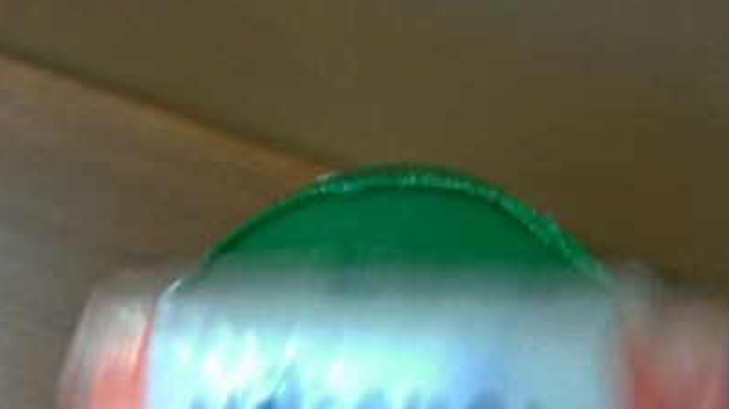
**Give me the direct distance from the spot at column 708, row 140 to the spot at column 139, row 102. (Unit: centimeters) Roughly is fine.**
31cm.

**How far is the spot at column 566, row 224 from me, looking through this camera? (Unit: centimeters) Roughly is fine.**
35cm.

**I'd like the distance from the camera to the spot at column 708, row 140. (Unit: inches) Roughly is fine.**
10in.

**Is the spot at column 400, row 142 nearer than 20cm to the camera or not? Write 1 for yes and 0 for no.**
0

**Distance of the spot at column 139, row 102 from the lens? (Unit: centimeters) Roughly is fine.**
36cm.

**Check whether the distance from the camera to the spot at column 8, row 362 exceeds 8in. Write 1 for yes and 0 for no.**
1

